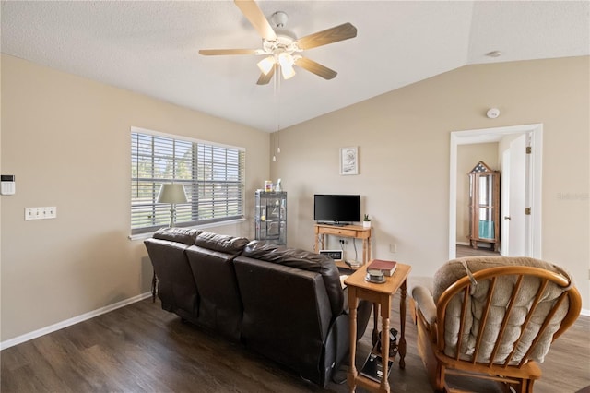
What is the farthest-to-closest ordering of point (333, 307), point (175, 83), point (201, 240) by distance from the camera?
point (175, 83) → point (201, 240) → point (333, 307)

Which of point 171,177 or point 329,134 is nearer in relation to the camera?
point 171,177

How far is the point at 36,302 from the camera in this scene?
2.32 meters

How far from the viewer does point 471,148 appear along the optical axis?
18.9 ft

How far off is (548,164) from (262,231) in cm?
397

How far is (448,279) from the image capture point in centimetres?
139

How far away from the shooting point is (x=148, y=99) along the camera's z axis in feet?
10.3

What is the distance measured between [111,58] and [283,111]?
238 centimetres

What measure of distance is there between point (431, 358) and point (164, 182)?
344 cm

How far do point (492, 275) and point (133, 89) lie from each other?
3.67 metres

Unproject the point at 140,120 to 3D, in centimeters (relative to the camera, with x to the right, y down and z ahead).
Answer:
(-187, -92, 305)

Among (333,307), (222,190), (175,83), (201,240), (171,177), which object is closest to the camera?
(333,307)

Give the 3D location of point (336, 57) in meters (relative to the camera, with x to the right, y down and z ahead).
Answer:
(0.46, -1.56, 2.82)

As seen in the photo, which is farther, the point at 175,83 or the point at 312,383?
the point at 175,83

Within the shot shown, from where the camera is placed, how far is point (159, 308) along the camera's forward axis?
2.85 meters

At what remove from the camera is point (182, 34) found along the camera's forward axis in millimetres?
2178

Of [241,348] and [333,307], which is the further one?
[241,348]

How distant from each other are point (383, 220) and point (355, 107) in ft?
6.37

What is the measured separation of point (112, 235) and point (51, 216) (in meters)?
0.58

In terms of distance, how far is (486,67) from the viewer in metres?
3.25

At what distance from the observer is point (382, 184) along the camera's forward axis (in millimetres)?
4035

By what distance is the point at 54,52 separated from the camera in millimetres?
2180

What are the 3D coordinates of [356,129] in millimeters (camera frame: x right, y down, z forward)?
(1034, -1128, 4250)
